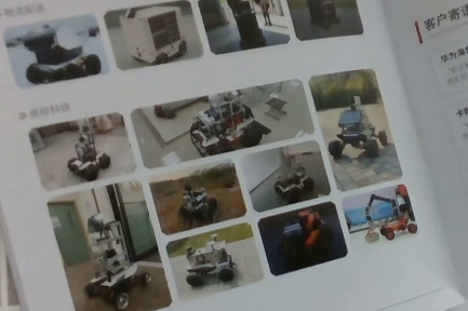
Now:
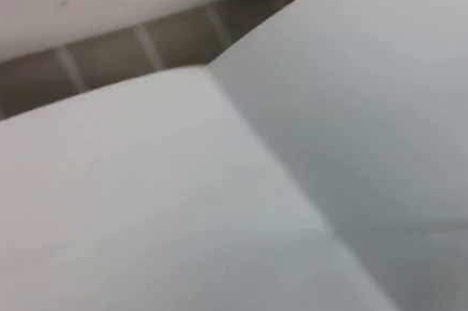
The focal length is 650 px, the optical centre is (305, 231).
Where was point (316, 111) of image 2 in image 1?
out of view
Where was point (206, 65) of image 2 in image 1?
out of view
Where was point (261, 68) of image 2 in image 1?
out of view
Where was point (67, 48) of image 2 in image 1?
out of view
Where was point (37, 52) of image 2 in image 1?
out of view
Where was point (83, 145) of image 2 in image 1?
out of view
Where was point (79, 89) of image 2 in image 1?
out of view
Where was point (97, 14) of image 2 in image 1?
out of view
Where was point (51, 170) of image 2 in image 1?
out of view
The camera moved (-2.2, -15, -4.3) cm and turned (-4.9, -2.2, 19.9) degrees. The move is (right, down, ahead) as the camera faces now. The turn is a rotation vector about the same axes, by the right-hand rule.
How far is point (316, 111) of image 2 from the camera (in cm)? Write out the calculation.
Same point in image 1: out of view, so can't triangulate
Estimated depth ≈ 38.7 cm
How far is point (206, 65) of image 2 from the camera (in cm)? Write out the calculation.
Same point in image 1: out of view, so can't triangulate
Estimated depth ≈ 38.3 cm
